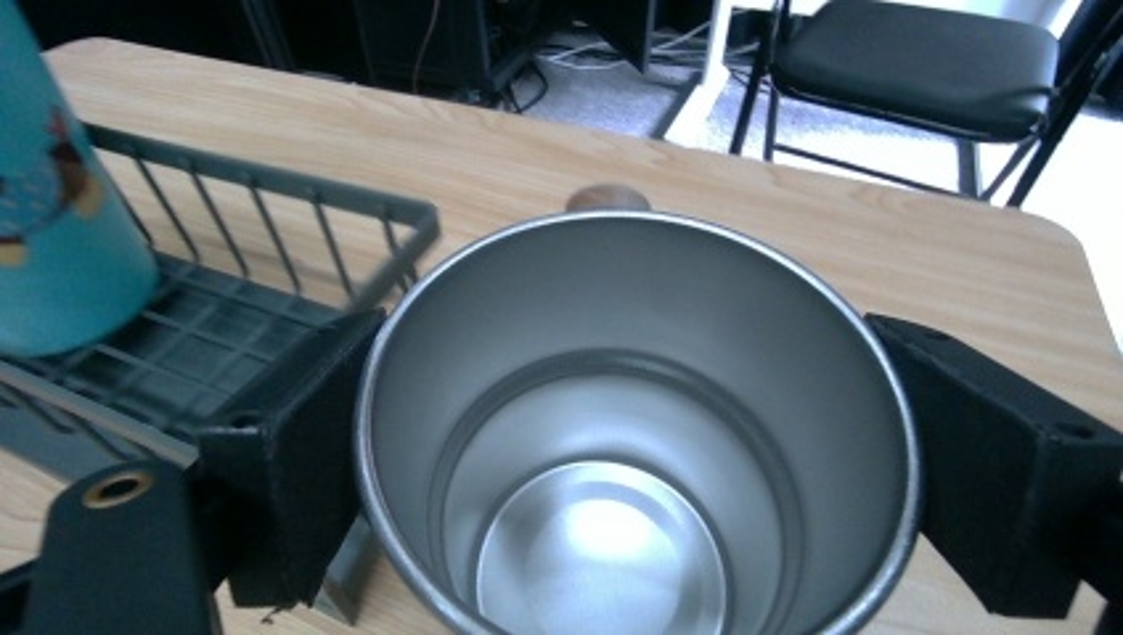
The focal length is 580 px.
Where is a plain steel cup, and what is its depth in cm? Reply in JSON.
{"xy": [636, 453], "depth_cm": 12.5}
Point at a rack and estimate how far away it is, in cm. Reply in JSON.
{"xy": [313, 257], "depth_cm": 31.0}
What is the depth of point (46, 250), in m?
0.185
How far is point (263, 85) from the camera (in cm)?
46.4
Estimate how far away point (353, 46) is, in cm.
145.4
